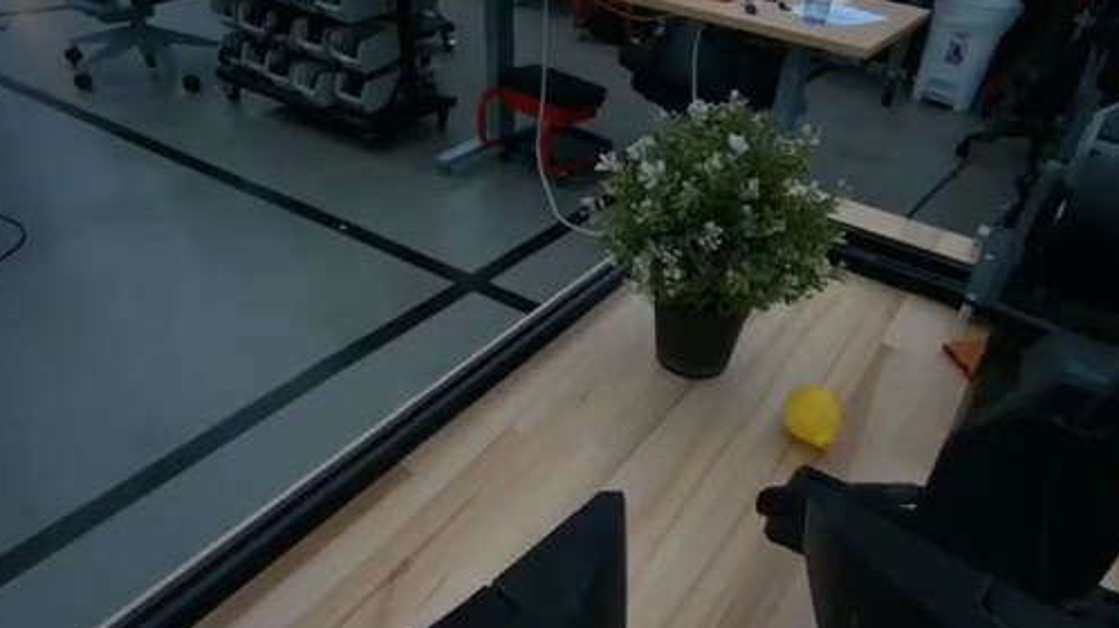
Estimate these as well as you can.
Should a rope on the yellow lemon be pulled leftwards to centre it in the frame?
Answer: yes
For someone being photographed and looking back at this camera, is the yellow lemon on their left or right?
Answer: left
